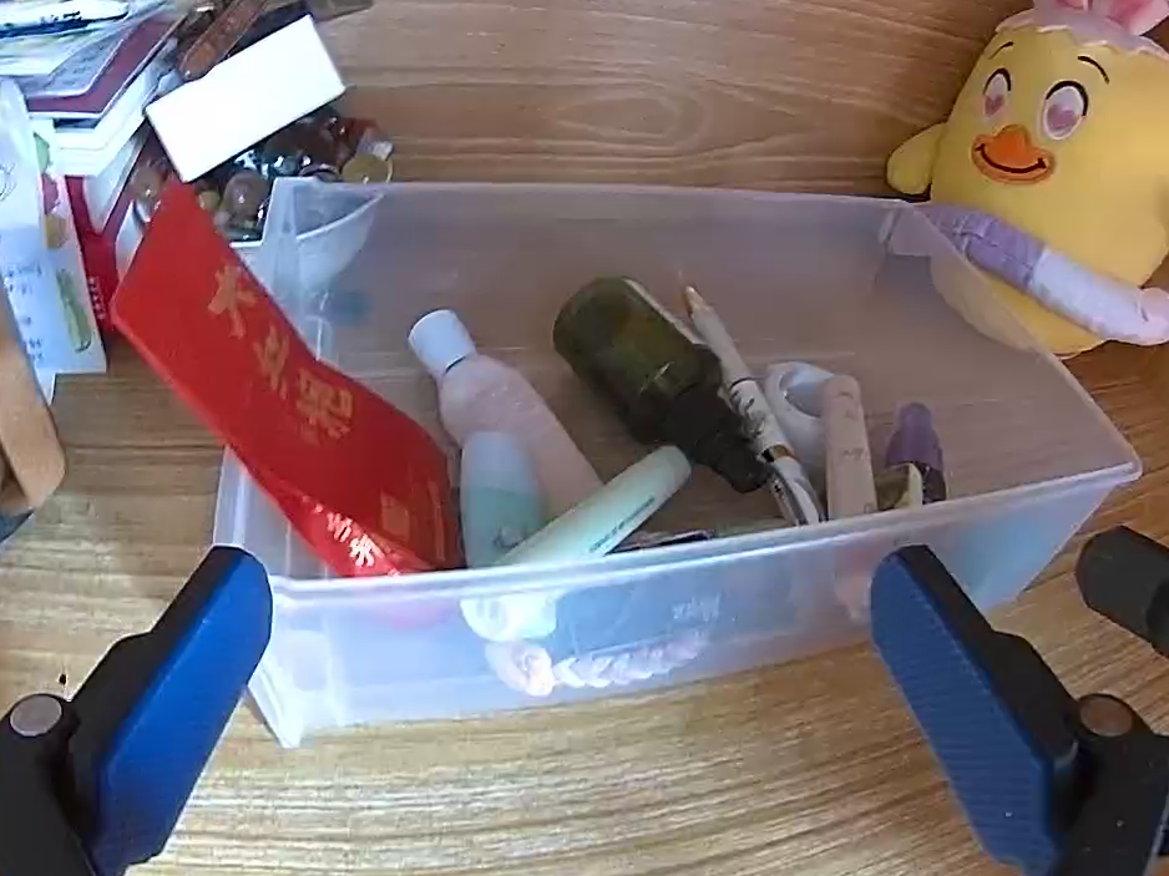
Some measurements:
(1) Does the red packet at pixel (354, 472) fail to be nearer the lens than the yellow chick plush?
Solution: no
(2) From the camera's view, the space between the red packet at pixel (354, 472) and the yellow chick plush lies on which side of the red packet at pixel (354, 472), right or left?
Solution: right
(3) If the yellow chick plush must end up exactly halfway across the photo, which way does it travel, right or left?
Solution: left
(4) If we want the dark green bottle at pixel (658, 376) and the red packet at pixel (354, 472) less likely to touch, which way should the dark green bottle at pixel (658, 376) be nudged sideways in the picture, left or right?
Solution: right
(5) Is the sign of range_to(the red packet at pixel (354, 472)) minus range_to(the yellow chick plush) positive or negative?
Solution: negative
